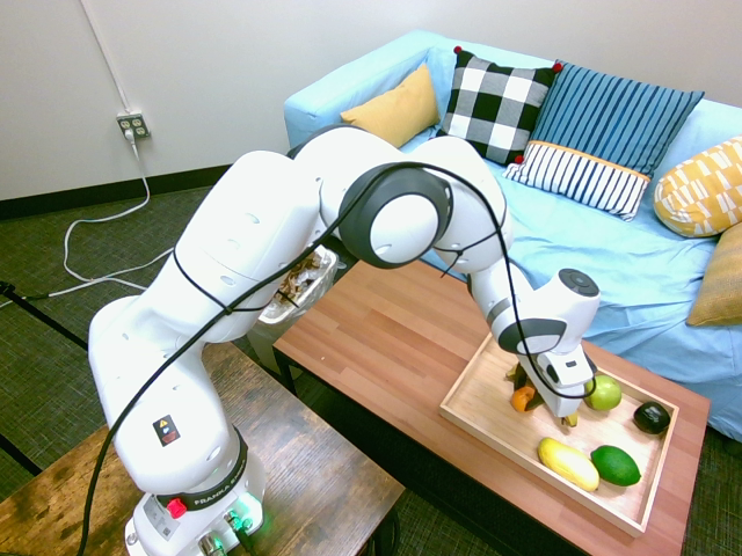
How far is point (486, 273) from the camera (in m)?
0.585
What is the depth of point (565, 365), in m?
0.808
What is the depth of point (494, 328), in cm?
77.9
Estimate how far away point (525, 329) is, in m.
0.729
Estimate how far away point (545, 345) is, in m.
0.751
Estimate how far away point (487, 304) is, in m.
0.793
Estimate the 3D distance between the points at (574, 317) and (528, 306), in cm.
7.8
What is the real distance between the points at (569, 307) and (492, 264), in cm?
24.1
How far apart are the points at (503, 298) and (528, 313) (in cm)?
5.0
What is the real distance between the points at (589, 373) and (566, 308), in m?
0.152
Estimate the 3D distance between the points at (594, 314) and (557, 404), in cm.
19.8
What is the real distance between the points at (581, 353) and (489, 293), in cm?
20.2
